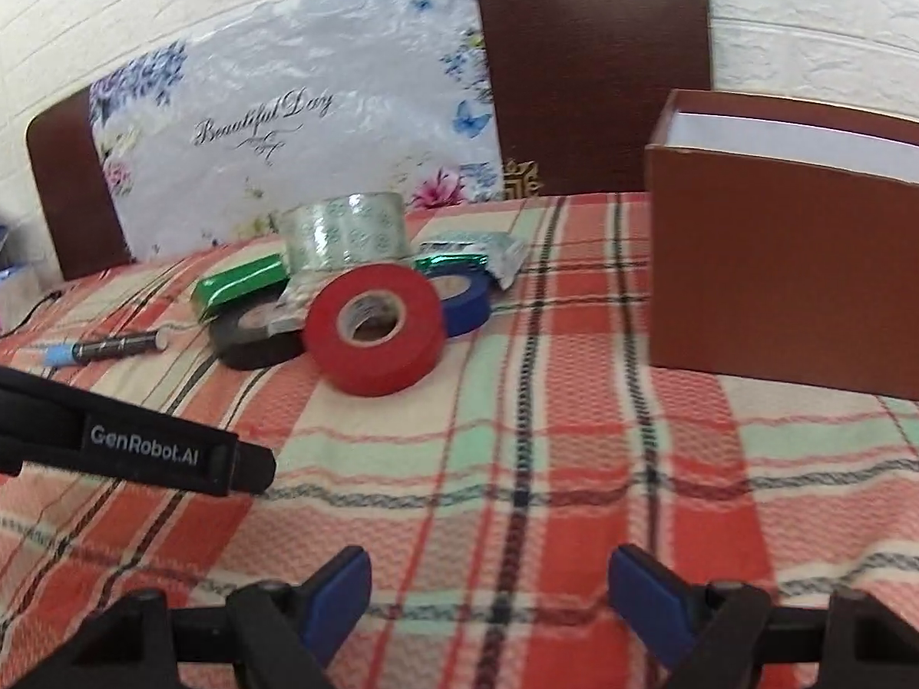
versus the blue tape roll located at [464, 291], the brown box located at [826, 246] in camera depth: closer
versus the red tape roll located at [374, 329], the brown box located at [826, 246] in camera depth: closer
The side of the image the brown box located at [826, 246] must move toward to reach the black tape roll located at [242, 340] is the left.
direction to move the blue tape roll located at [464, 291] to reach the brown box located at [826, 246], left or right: right
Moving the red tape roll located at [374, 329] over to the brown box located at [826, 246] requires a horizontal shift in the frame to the right.
